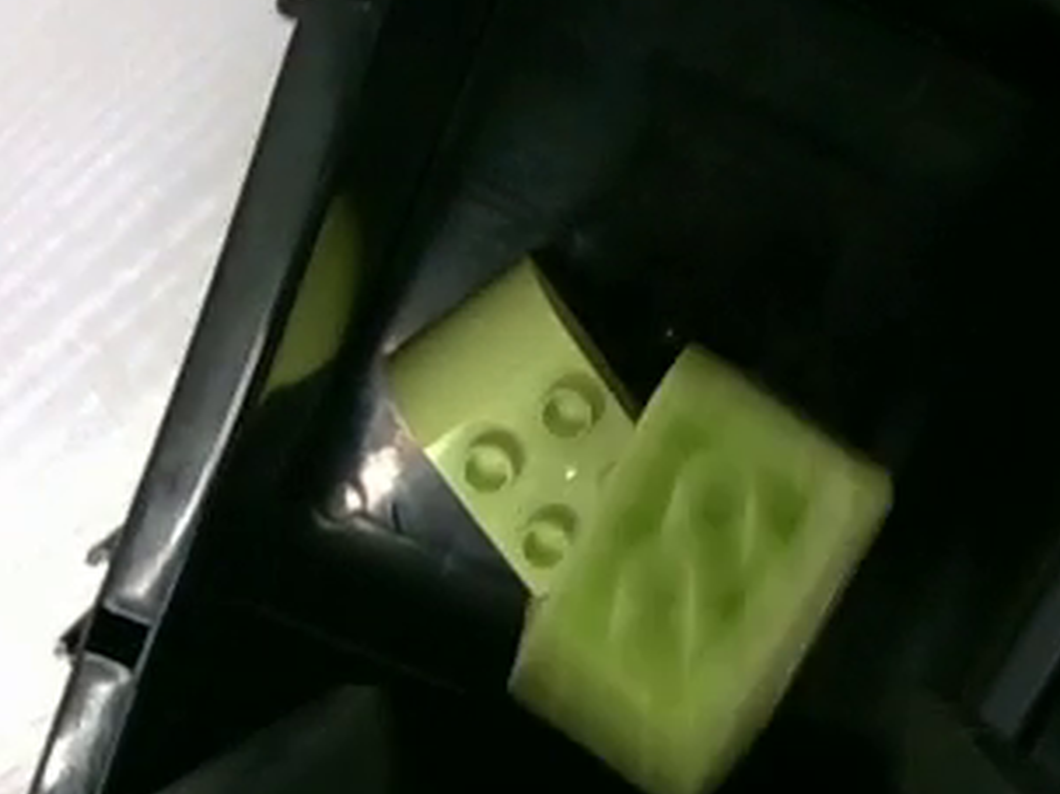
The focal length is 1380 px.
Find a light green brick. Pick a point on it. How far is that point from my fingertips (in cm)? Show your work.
Where the fingertips would meet: pixel (638, 726), depth: about 14.9 cm
Light green brick: pixel (673, 631), depth: about 20.8 cm
Forward = object depth - fingertip depth = 20.8 - 14.9 = 5.9 cm
Right of the fingertips: about 0.3 cm
Down from the fingertips: about -0.7 cm
Straight-line distance = sqrt(forward^2 + right^2 + down^2) = sqrt(5.9^2 + 0.3^2 + (-0.7)^2) = 5.9 cm
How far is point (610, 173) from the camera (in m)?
0.23
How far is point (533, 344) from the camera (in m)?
0.23
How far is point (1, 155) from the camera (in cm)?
23.4
